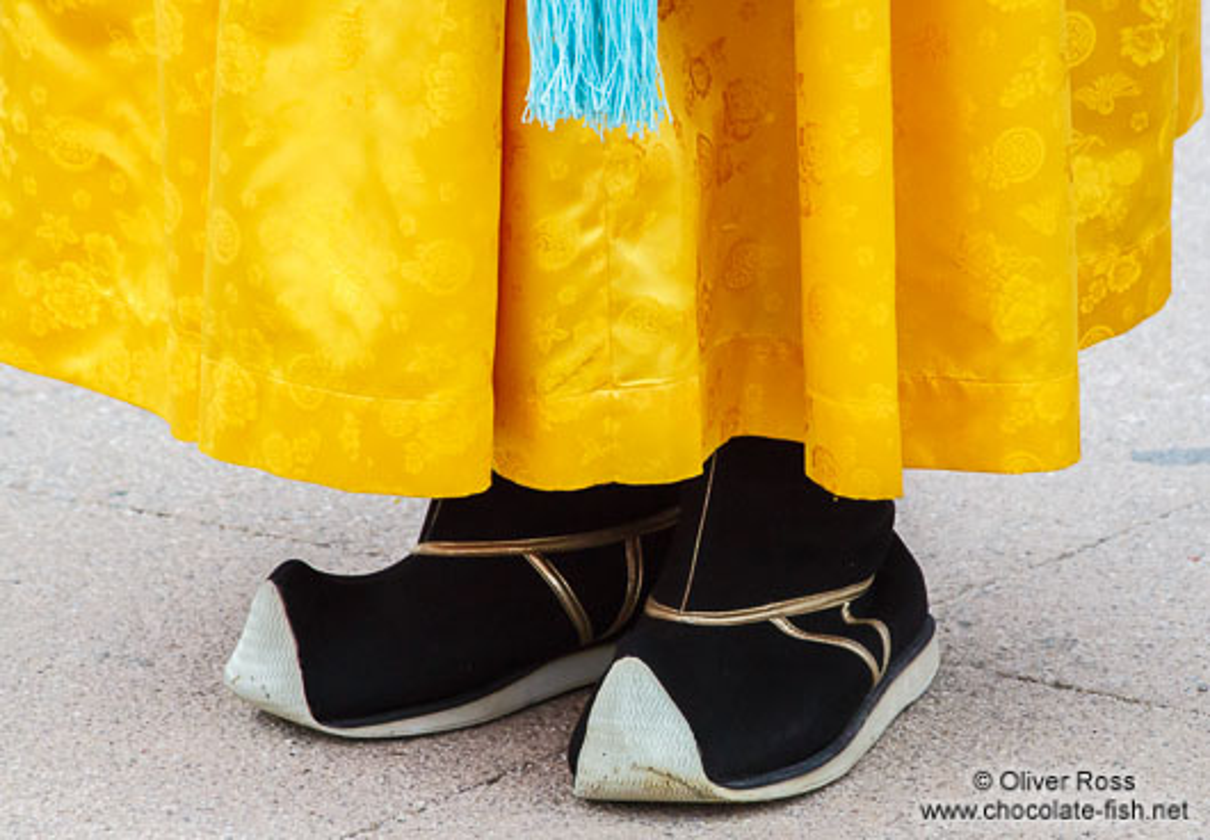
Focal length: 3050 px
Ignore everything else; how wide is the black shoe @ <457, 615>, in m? 0.119 metres
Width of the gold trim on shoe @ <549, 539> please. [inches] 0.3 inches
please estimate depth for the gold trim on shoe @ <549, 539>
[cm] 167.1 centimetres
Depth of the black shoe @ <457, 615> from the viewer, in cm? 165.2 centimetres
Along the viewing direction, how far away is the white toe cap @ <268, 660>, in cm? 162.2 centimetres
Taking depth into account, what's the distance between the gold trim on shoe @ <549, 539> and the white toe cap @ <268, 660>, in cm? 16.8 centimetres
